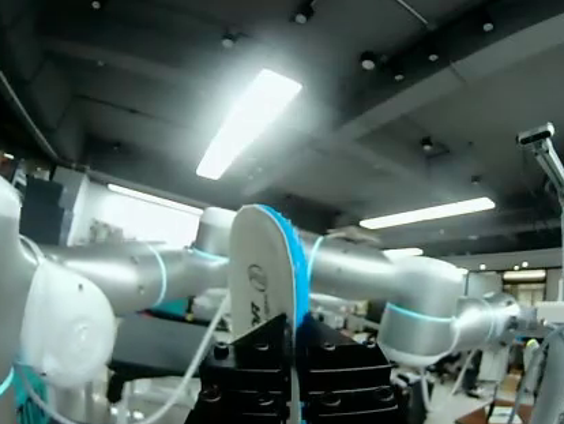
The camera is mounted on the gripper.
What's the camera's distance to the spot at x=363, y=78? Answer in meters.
~2.44 metres
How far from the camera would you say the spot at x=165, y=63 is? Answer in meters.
~2.35 metres
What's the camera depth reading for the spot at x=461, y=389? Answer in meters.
~2.85 metres
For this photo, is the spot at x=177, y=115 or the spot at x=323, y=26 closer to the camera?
the spot at x=323, y=26
